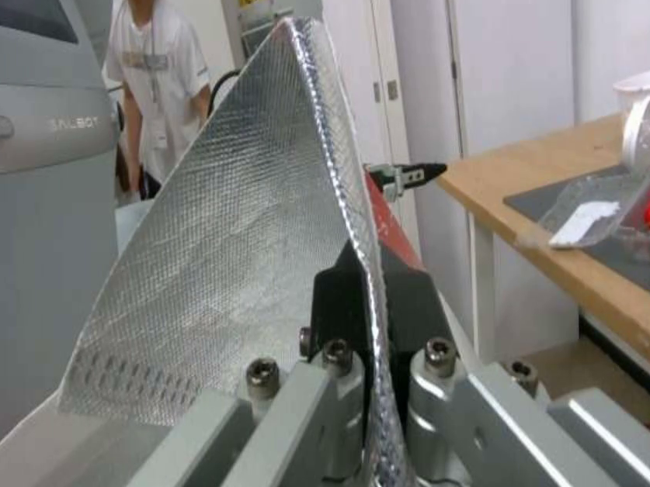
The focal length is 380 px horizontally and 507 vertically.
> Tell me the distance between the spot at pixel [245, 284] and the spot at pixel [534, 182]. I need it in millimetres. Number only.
616
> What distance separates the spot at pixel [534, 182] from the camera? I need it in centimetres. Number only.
64.3
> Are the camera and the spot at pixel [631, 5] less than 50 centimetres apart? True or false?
False
